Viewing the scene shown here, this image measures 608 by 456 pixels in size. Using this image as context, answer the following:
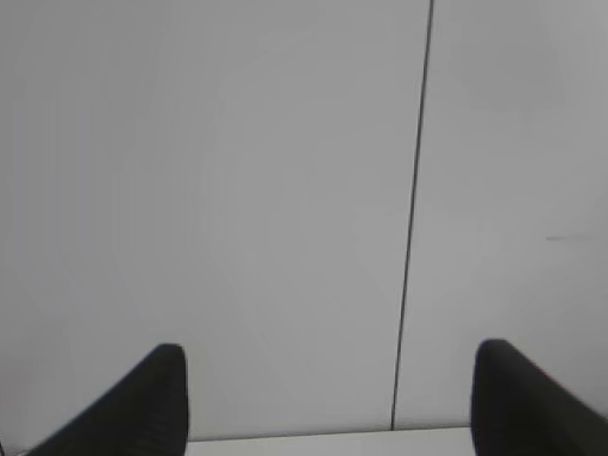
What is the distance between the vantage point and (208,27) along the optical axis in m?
0.397

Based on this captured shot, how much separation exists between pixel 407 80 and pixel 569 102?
12.5 centimetres

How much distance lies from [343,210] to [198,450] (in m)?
0.299

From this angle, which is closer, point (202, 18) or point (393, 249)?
point (202, 18)

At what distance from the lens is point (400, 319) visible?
555 millimetres

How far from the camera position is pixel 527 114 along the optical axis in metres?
0.438

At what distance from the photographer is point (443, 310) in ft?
1.803

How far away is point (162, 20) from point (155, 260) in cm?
20.3

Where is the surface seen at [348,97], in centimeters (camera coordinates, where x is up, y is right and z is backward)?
(9.6, 3.2, -42.6)

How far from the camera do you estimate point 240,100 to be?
426 mm

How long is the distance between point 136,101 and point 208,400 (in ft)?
1.075

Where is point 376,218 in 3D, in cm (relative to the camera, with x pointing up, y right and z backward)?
(0.8, 6.1, -48.7)

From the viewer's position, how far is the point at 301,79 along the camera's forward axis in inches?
16.45

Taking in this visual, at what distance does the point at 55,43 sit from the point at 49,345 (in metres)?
0.291

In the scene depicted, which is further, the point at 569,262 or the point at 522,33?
the point at 569,262

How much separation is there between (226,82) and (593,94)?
270mm

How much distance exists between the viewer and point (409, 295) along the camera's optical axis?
21.09 inches

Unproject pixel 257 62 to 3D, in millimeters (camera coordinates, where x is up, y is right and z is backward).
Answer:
(117, -33, -411)

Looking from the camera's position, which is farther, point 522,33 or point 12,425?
point 12,425

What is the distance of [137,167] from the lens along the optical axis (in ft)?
1.489

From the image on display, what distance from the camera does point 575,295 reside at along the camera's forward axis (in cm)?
54.3
